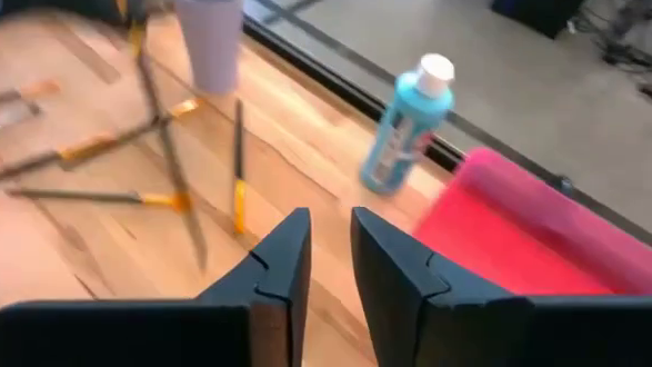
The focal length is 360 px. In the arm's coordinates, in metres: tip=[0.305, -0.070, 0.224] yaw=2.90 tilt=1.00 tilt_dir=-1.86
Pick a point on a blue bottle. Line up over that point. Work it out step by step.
Blue bottle: pixel (420, 106)
Spot straight below the gripper: (297, 356)
Offset right in the picture ≈ 0.095 m
Offset up in the picture ≈ 0.170 m
Picture right, in the arm's axes = (cos(yaw), sin(yaw)) = (cos(2.90), sin(2.90)) = (-0.971, 0.239)
Picture up, in the arm's axes = (-sin(yaw), cos(yaw)) = (-0.239, -0.971)
Move = offset right × picture right + offset up × picture up = 0.095 × (-0.971, 0.239) + 0.170 × (-0.239, -0.971) = (-0.133, -0.142) m
Target = tip + move = (0.305, -0.070) + (-0.133, -0.142) = (0.172, -0.212) m
Distance to move = √((-0.133)² + (-0.142)²) = 0.195 m
Lined up already (within 0.02 m)? 0.195 ≥ 0.02, so no
